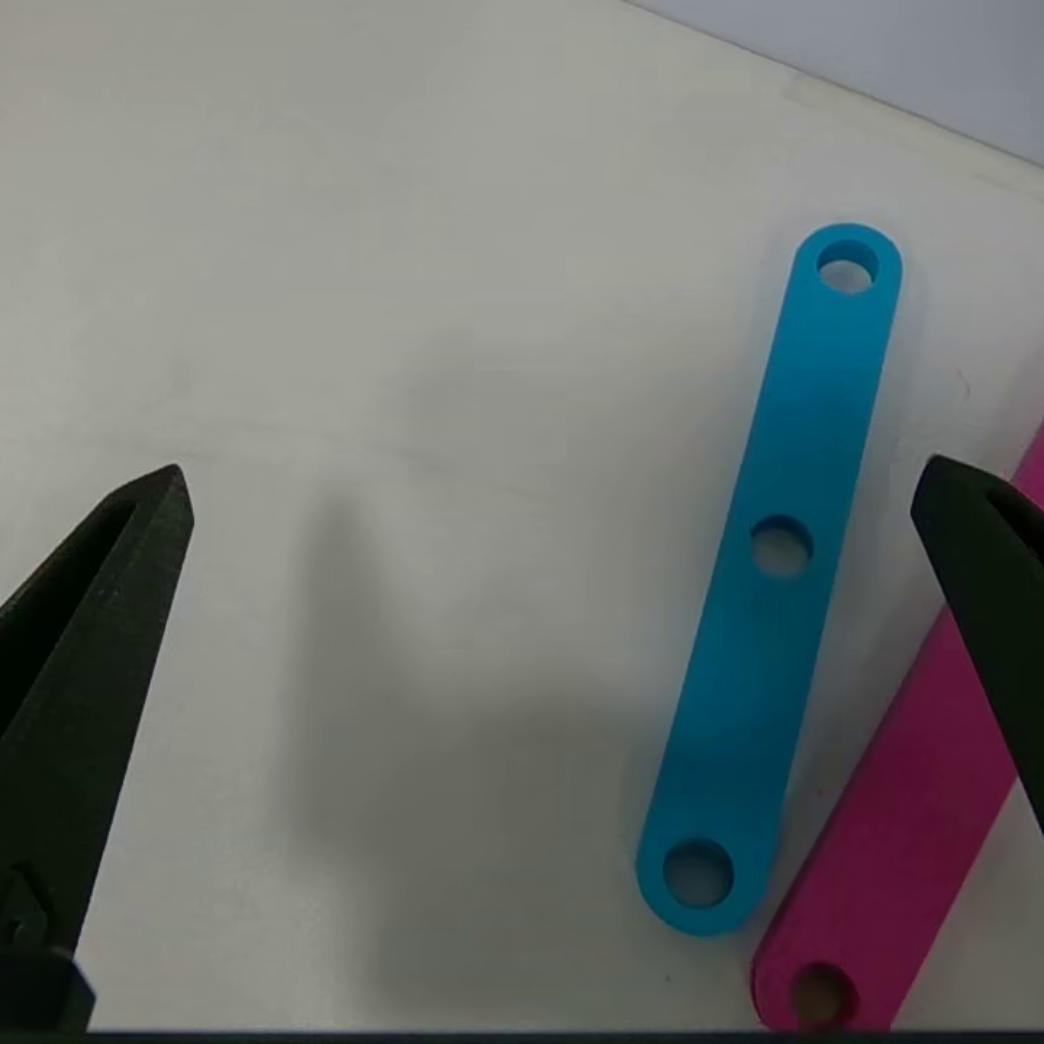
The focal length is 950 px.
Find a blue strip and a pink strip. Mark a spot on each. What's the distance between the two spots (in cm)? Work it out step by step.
Blue strip: pixel (714, 817), depth ≈ 13.6 cm
Pink strip: pixel (875, 889), depth ≈ 13.0 cm
Offset in the image plane ≈ 2.3 cm
Depth offset = 13.6 - 13.0 = 0.6 cm
Straight-line distance = √(offset in the image plane² + depth offset²) = √(2.3² + 0.6²) = 2.4 cm
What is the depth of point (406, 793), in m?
0.152
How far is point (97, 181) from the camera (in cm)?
19.9
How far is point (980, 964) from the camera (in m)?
0.132
